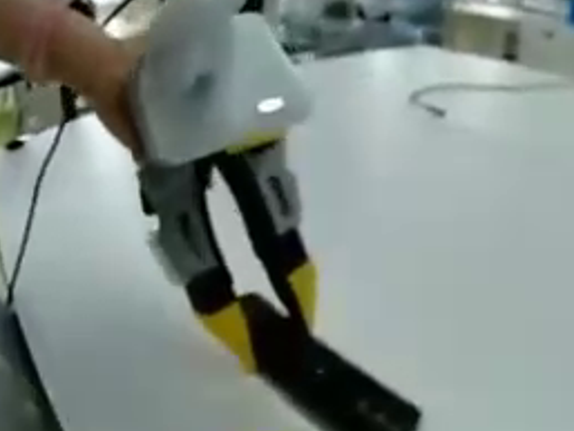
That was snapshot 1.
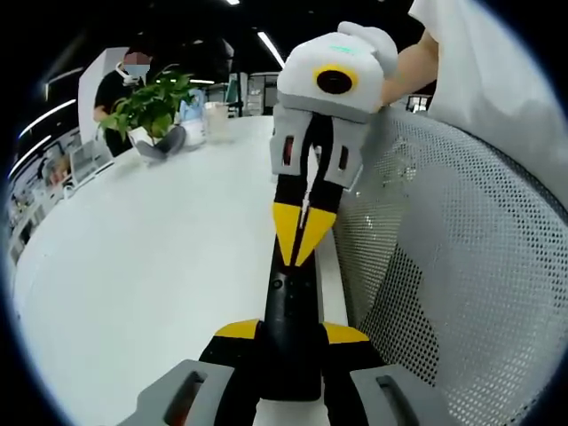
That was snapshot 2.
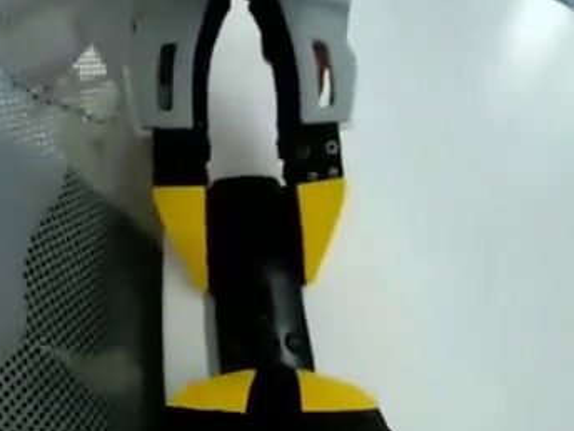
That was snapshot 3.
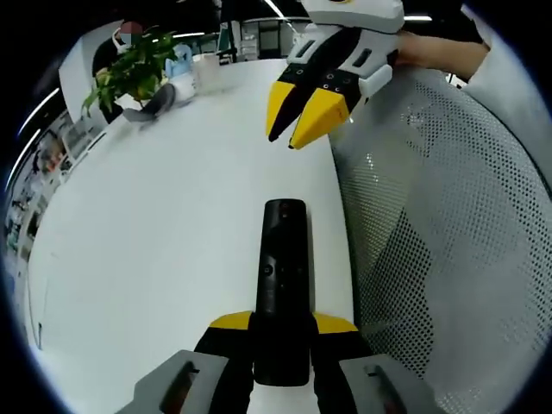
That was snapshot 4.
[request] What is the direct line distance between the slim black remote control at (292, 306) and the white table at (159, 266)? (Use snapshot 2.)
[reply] approximately 0.146 m
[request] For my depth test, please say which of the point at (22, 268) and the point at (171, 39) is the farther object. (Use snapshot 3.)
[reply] the point at (22, 268)
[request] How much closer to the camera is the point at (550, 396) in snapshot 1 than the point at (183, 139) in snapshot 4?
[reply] 0.041 m
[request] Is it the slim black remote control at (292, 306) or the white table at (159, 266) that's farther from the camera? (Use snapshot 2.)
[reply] the white table
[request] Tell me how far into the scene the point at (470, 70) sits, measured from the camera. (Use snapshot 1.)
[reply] approximately 1.004 m
